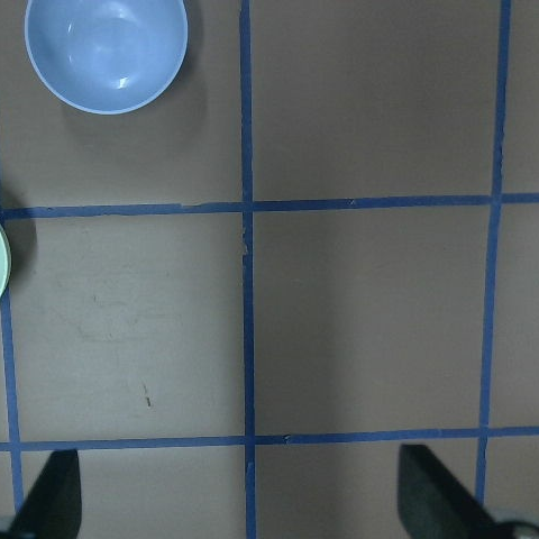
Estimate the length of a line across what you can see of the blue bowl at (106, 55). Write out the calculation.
Physical size ≈ 12.8 cm
Edges: (29, 57), (183, 57)
Size in pixels = 183 - 29 = 154 px
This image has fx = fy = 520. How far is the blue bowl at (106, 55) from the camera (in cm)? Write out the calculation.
Distance = focal length × physical size / size in pixels = 520 × 12.8 / 154 = 43.2 cm
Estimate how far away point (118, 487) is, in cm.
54.7
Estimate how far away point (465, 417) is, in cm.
53.8
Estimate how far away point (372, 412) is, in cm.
53.6
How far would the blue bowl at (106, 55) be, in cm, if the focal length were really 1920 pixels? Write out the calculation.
Distance = focal length × physical size / size in pixels = 1920 × 12.8 / 154 = 159.6 cm
